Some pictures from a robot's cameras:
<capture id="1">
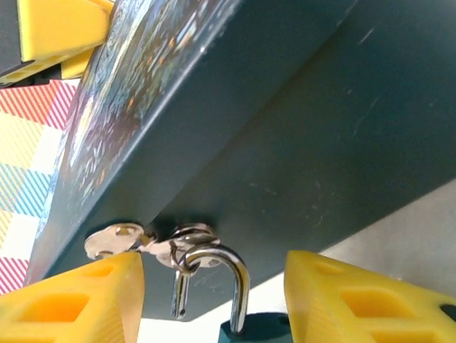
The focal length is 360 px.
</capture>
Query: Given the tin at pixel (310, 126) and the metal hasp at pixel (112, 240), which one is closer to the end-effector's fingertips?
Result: The metal hasp.
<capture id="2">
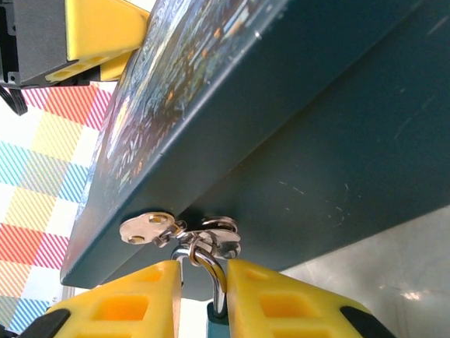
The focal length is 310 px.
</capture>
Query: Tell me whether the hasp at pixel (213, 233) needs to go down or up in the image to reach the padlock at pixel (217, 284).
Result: Down.
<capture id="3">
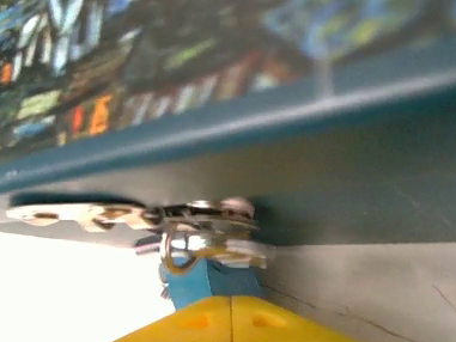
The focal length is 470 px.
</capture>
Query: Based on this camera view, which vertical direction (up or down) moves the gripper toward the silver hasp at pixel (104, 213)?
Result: Up.
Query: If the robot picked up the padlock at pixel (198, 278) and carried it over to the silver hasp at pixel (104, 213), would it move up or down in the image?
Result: Up.
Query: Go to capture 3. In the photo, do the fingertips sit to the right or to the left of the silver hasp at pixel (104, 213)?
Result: Right.
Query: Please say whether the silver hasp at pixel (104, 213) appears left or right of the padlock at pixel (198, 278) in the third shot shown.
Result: Left.
